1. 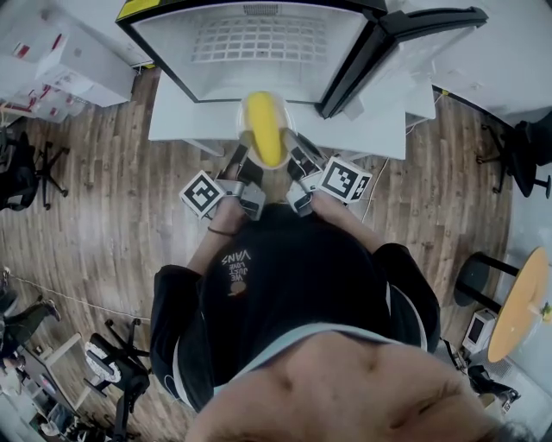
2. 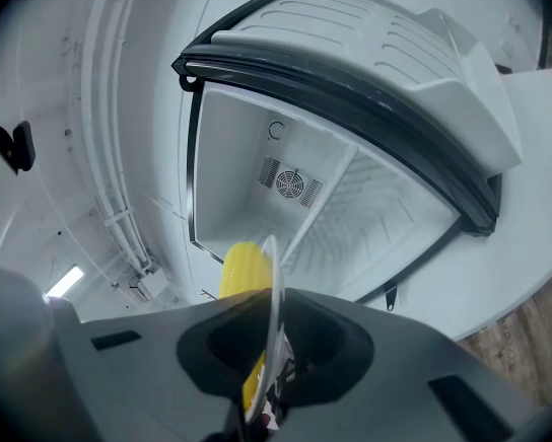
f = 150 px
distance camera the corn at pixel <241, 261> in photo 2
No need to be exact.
approximately 14 cm
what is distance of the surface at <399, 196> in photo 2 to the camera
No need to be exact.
approximately 30 cm
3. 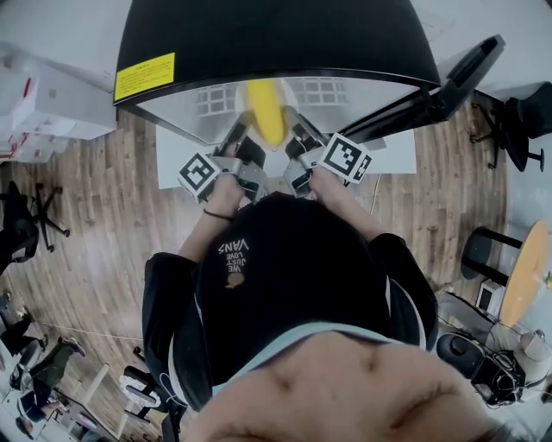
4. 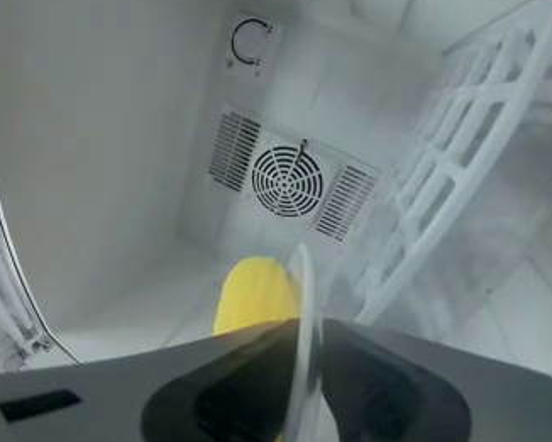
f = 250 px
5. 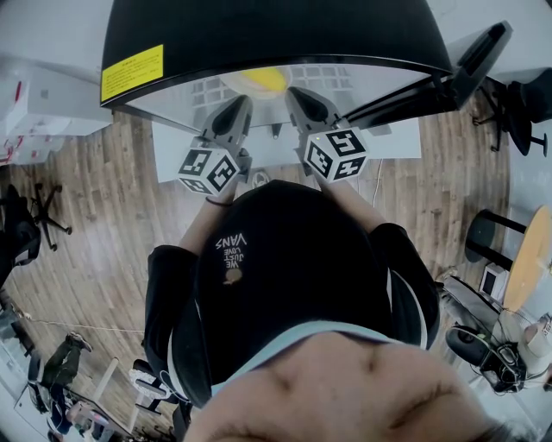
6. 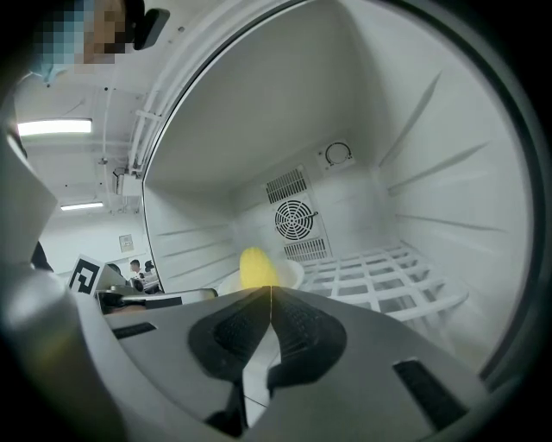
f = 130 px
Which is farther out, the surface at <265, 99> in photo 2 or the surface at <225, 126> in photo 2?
the surface at <225, 126> in photo 2
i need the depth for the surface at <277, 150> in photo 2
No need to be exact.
approximately 39 cm
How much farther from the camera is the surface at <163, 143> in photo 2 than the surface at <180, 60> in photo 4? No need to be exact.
90 cm
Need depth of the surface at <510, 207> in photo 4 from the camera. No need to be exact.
approximately 20 cm
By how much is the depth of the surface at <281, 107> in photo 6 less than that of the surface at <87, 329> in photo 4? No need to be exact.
11 cm
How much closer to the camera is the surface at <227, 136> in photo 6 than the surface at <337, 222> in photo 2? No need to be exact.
28 cm
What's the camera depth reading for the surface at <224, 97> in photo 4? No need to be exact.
approximately 26 cm
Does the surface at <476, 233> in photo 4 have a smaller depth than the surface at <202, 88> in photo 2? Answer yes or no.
no
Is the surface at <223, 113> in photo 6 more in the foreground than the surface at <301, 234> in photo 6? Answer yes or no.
yes
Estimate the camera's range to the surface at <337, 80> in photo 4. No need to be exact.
approximately 21 cm
